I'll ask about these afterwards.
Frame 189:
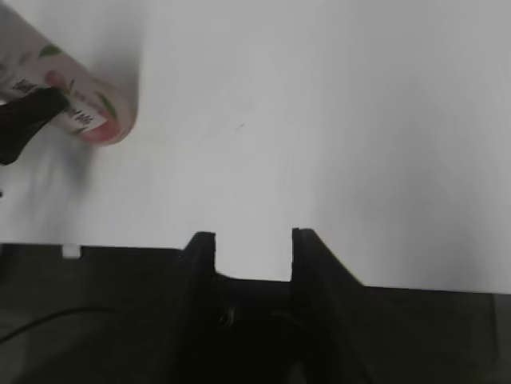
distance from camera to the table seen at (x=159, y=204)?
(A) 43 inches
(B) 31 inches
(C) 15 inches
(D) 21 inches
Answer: (C)
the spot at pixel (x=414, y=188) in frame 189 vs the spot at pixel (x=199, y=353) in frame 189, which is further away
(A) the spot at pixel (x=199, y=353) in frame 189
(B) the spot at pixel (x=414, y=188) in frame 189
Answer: (B)
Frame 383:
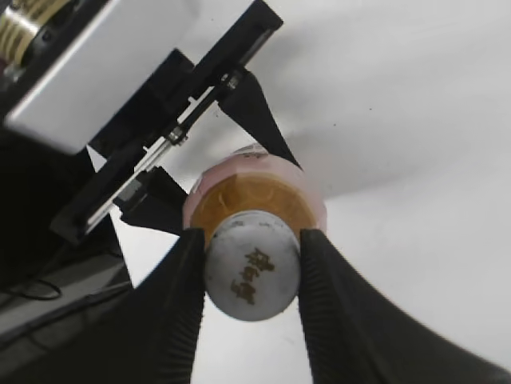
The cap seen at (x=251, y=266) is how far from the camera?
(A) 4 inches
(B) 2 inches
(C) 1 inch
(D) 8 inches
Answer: (A)
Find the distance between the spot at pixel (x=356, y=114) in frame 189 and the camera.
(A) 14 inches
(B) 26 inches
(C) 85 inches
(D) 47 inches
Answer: (A)
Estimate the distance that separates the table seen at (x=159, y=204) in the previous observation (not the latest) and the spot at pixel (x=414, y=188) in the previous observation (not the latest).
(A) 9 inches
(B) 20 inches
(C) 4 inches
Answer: (A)
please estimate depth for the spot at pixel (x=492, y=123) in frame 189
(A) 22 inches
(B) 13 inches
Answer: (B)
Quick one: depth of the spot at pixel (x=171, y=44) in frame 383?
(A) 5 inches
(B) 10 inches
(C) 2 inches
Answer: (A)
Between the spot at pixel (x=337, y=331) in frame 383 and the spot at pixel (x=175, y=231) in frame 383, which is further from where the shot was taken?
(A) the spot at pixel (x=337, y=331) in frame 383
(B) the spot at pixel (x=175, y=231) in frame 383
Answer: (B)
